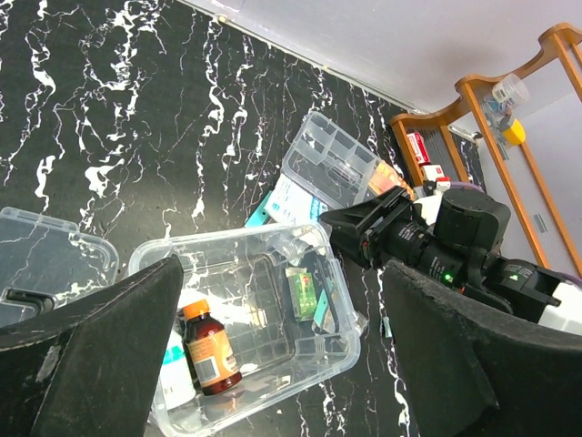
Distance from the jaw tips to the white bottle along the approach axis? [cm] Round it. 3
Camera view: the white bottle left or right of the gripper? left
